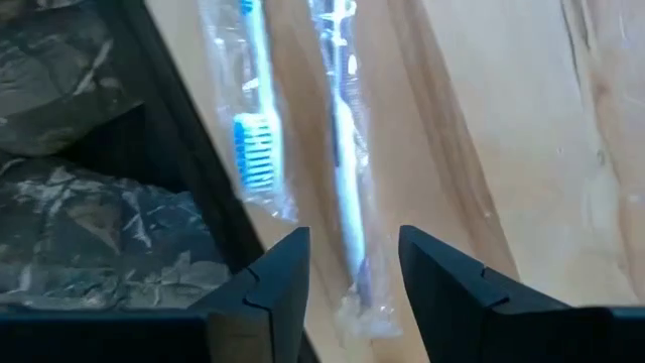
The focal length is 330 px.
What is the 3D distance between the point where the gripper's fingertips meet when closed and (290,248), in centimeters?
3.2

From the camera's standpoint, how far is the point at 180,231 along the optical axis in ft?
1.078

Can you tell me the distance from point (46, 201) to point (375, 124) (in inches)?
15.30

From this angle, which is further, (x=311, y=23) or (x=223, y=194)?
(x=223, y=194)

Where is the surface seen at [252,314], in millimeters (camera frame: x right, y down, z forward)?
(-13, 22, 54)

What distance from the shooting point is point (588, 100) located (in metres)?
0.107

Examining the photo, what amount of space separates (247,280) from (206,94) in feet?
0.311

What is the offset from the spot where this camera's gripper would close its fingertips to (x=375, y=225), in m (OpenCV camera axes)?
(0.008, 0.000, 0.024)

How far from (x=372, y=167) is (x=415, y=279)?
0.050m

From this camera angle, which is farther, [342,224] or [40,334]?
[342,224]

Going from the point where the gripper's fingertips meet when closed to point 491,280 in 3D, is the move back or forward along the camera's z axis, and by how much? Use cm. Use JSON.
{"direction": "back", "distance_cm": 4.1}

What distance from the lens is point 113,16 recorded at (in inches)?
5.28

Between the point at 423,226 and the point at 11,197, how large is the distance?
0.427 metres

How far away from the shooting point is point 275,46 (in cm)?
12.3

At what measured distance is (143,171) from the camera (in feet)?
1.248

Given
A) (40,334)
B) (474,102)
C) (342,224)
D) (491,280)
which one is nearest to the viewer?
(40,334)

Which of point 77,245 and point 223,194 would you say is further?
point 77,245

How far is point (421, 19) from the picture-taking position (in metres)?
0.111

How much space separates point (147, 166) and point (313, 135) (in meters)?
0.324

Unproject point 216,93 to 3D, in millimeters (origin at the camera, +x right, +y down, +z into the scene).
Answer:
(-46, -36, 133)

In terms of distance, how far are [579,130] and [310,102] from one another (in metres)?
0.095

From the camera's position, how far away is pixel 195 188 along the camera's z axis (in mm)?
147

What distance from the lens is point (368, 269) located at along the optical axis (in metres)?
0.139

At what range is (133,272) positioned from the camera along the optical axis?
1.057 ft

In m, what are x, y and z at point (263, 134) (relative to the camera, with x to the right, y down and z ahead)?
(-0.025, -0.018, 0.123)

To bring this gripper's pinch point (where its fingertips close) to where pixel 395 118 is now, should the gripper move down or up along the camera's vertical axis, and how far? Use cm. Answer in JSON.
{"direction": "up", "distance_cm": 4.2}

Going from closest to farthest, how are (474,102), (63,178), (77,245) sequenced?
1. (474,102)
2. (77,245)
3. (63,178)
